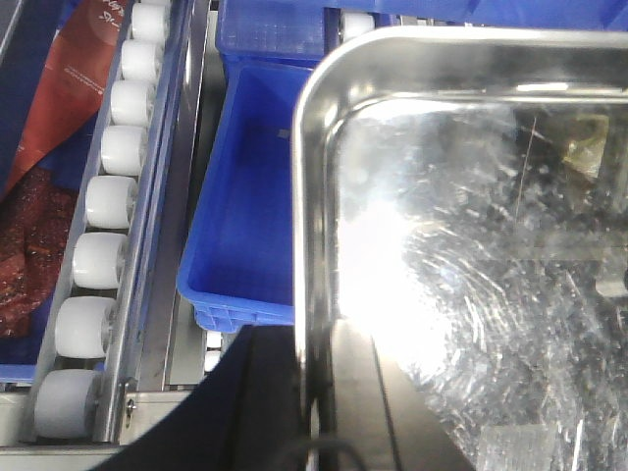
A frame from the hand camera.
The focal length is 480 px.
Suppose the blue bin located at (236, 262) doesn't move. Would the white roller have to travel farther from the camera or closer to the camera to reach it?
farther
which direction in depth does the silver tray located at (461, 169) travel to get to the blue bin located at (236, 262): farther from the camera or closer to it?
farther
The silver tray located at (461, 169) is fixed in place; which horizontal direction should the blue bin located at (236, 262) be shifted to reach it?
right
The white roller is the target. Which way does the silver tray located at (461, 169) have to move in the image to reach it, right or left?
left
Is the white roller narrow enough to fit between fingers that open to 4 centimeters? Return a boolean.
true
Relative to the photo, should the silver tray located at (461, 169) be pushed down or up so it arrives at the white roller?
down
On screen, must the silver tray located at (461, 169) move down or up to reach the blue bin located at (236, 262)?
down
